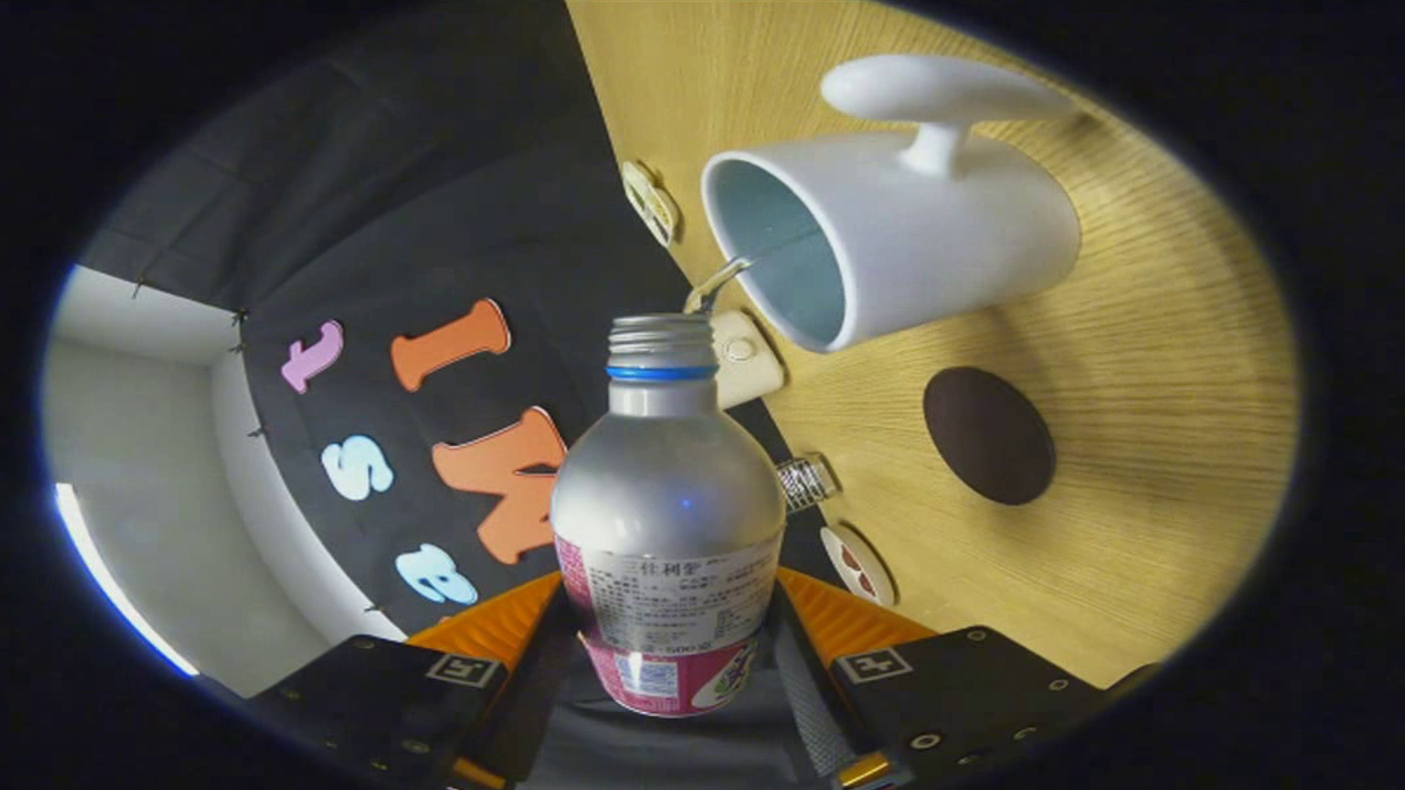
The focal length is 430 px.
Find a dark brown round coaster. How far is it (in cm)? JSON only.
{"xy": [971, 393], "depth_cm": 16.1}
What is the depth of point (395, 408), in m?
0.74
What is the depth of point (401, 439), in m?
0.75
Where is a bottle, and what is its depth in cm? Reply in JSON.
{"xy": [665, 495], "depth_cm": 9.6}
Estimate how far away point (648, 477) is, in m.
0.10
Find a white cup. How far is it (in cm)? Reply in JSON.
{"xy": [901, 230], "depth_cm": 7.1}
